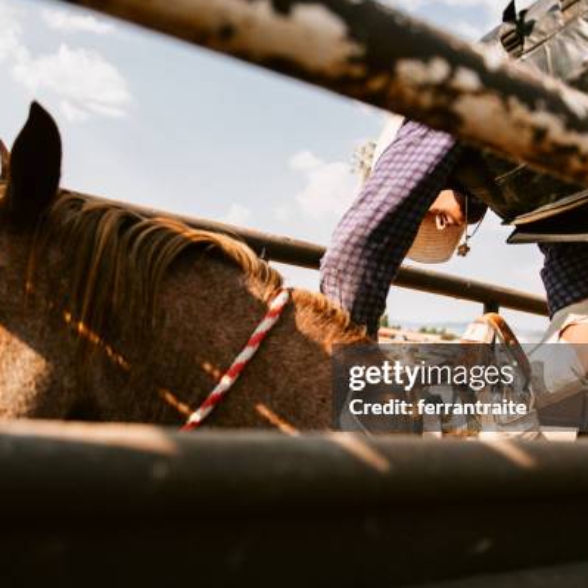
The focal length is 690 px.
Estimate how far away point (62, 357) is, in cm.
129.5
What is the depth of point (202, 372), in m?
1.352
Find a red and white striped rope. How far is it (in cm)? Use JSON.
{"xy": [240, 360], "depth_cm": 135.9}
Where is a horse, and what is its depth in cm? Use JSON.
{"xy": [84, 314], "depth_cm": 129.9}
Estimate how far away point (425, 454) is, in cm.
65.3
